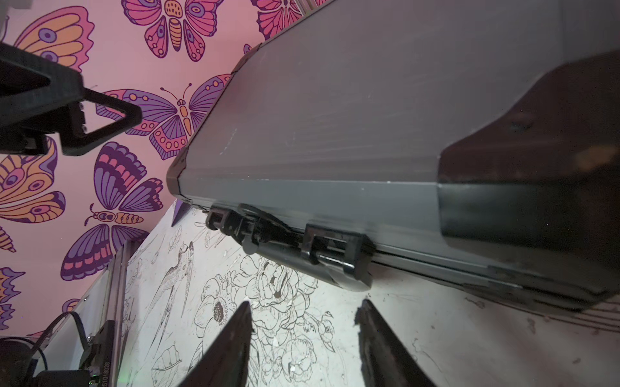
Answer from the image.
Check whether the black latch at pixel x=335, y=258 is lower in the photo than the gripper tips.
no
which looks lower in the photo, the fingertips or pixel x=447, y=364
pixel x=447, y=364
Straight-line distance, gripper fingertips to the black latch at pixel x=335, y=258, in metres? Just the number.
0.028
